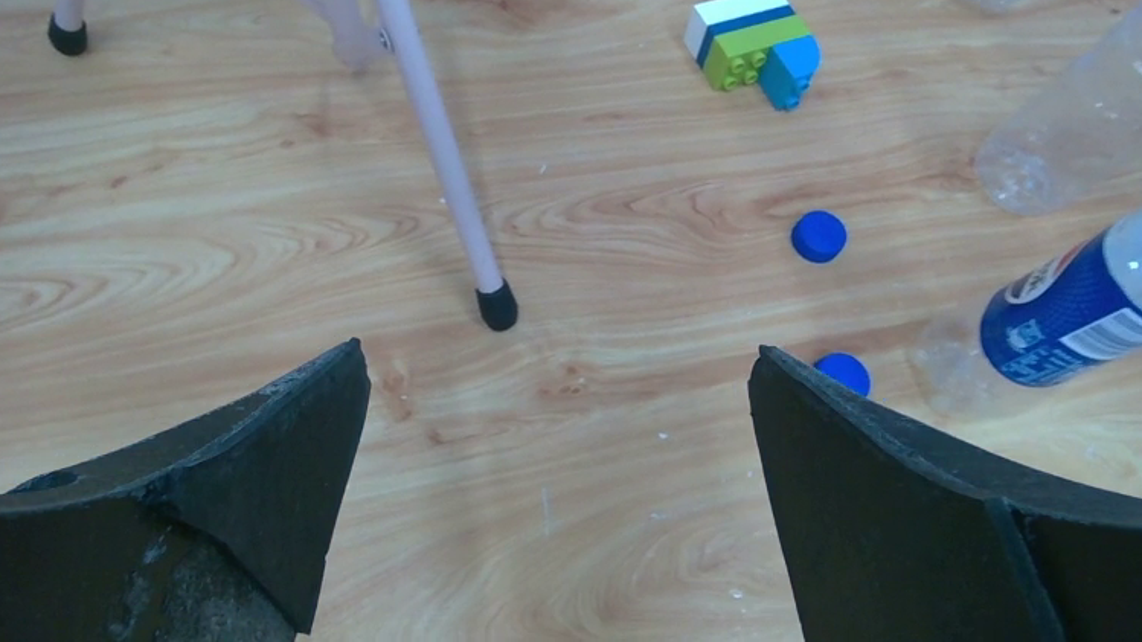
<question>Suppose the bottle @ (1103,302) slid a tiny bit left within the picture. Would its on-screen distance from the blue cap @ (821,229) grow? Answer in JSON.</question>
<answer>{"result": "no"}</answer>
<question>If the robot shifts sideways to the camera's right, does it go away from or toward the blue cap @ (821,229)? Answer in JSON.</question>
<answer>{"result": "toward"}</answer>
<question>If the camera focused exactly on the bottle @ (1103,302), would the blue cap @ (821,229) be blurred because it lies behind the focus or in front of the focus? Answer in JSON.</question>
<answer>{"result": "behind the focus"}</answer>
<question>Which side of the frame, left or right, holds the bottle @ (1103,302)? Answer in JSON.</question>
<answer>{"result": "right"}</answer>
